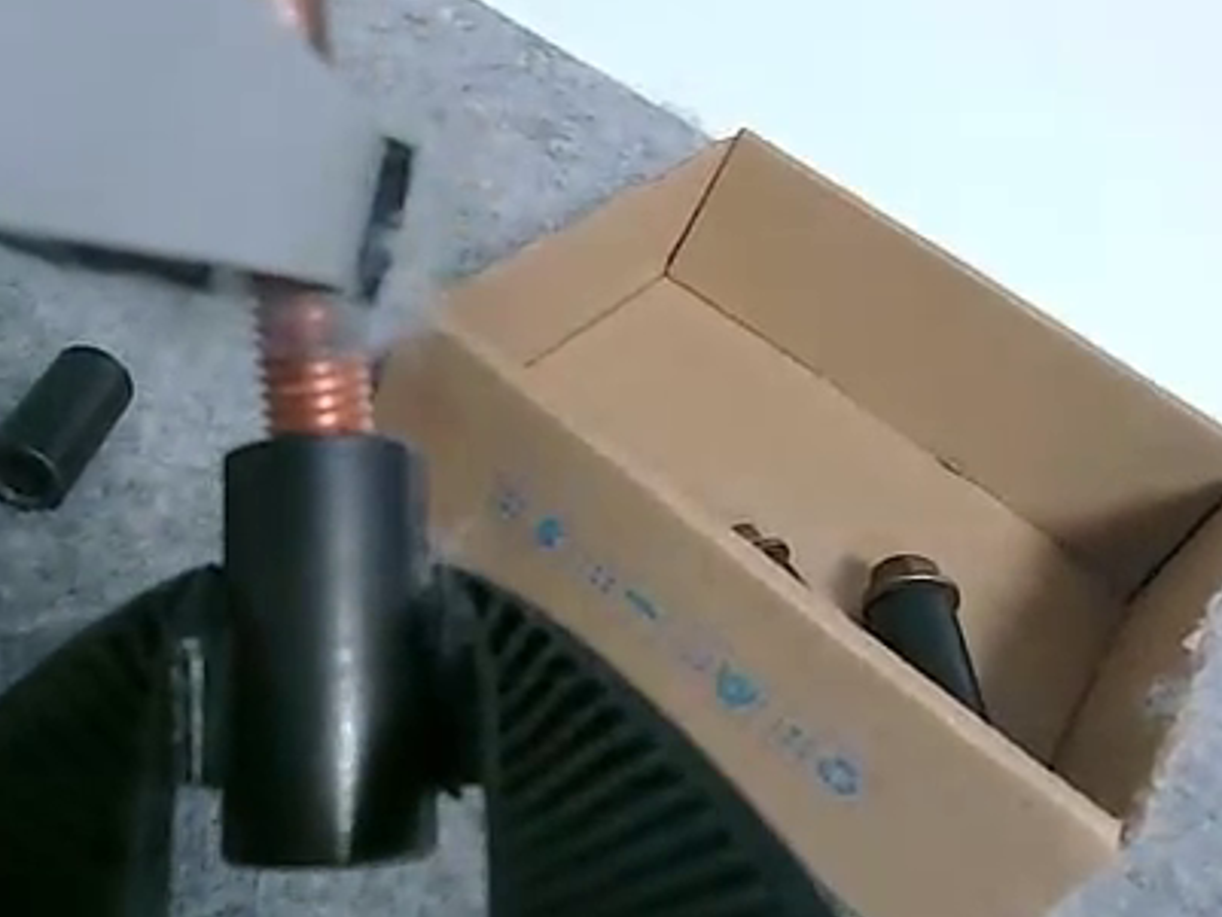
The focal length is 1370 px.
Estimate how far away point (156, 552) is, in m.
0.265
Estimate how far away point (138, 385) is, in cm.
30.2
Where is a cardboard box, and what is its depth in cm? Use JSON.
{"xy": [729, 348], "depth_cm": 38.2}
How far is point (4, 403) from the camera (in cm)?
28.5
